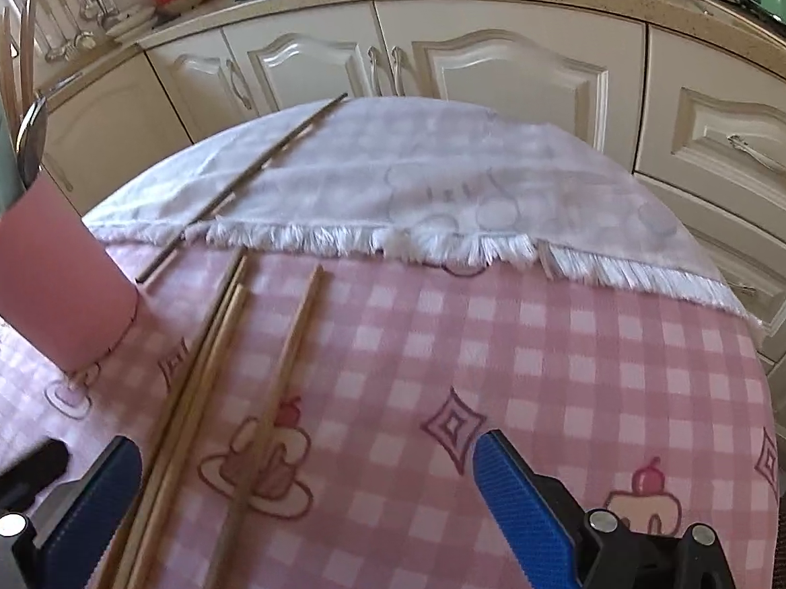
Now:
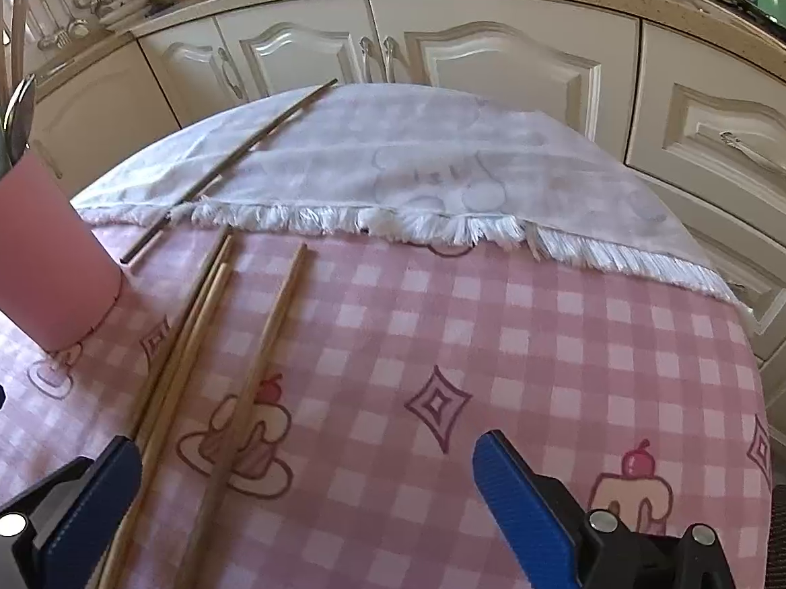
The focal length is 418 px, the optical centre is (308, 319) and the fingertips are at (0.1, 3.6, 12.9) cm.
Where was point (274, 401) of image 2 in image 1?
[293, 423]
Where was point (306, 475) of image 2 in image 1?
[326, 497]
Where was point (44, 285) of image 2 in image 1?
[60, 306]
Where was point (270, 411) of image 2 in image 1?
[289, 433]
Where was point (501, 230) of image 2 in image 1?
[514, 249]
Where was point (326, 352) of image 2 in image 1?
[344, 375]
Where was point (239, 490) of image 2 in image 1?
[260, 511]
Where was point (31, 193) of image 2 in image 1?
[43, 211]
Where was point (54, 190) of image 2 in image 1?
[65, 207]
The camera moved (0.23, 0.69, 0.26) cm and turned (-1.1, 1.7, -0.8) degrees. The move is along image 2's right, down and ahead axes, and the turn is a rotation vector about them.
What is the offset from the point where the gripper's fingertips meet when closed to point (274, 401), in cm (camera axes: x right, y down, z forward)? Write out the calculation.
Same point in image 1: (293, 423)
Lens distortion: too large to triangulate
Estimated depth ≈ 17.1 cm
Right of the camera = (x - centre x) * depth / focal length = (274 - 308) * 17.1 / 418 = -1.4 cm
Down from the camera = (y - centre y) * depth / focal length = (401 - 319) * 17.1 / 418 = 3.4 cm
Offset = (right, down, depth) - fingertips = (-1.4, 3.4, 17.1) - (0.1, 3.6, 12.9) = (-1.5, -0.2, 4.2) cm
Between the fingers? no
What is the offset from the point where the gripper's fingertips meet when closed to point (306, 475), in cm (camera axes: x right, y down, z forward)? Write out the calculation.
Same point in image 1: (326, 497)
Lens distortion: too large to triangulate
Estimated depth ≈ 14.7 cm
Right of the camera ≈ -0.1 cm
Down from the camera ≈ 5.8 cm
Offset = (right, down, depth) - fingertips = (-0.1, 5.8, 14.7) - (0.1, 3.6, 12.9) = (-0.2, 2.2, 1.8) cm
Between the fingers? no
